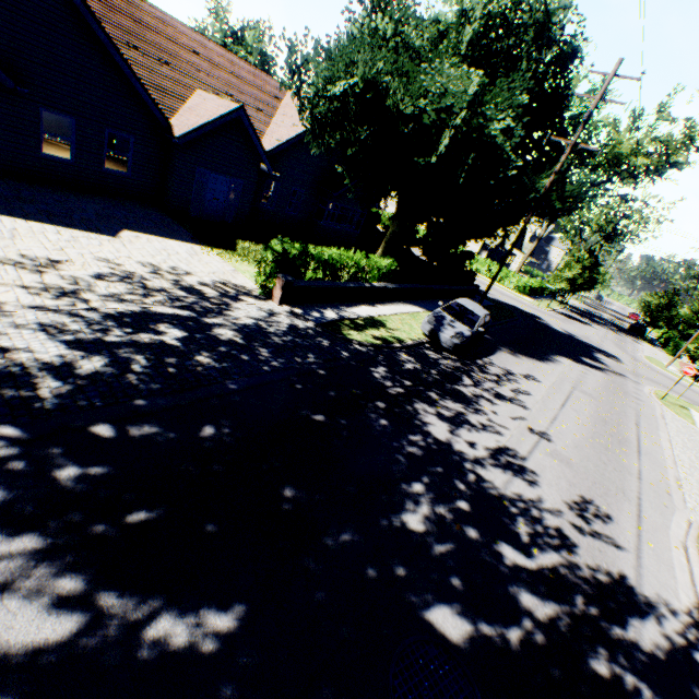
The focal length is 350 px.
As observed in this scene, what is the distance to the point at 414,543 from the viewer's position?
18.2 feet

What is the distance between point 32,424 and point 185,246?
9.89 meters

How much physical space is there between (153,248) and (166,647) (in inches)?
461

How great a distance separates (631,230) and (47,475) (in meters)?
70.7

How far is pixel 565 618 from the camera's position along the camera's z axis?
17.7ft

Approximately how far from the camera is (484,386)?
40.4 ft

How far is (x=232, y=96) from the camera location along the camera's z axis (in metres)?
18.8

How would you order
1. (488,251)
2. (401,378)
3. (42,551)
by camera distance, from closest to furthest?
(42,551) → (401,378) → (488,251)

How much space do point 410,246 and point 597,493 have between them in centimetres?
2260

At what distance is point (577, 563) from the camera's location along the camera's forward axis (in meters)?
6.54

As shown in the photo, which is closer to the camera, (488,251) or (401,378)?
(401,378)

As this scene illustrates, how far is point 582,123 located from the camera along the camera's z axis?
1475 cm

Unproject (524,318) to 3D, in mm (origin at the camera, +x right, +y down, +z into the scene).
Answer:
(13668, -2427, 27250)

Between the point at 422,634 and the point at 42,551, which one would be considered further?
the point at 422,634

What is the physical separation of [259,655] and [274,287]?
9.69 metres

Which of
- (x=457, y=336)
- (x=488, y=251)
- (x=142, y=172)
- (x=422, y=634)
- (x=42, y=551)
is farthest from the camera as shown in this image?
(x=488, y=251)

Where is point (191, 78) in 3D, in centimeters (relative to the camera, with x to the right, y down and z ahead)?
(-768, -1321, 1702)

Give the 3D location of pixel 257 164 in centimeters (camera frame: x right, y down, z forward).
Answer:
(-476, -954, 1802)

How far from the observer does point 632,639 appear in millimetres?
5547

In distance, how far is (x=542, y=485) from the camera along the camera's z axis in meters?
8.30

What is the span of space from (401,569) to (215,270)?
10.9 metres

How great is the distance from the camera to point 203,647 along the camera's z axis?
3539 mm

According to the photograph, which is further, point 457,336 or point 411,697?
point 457,336
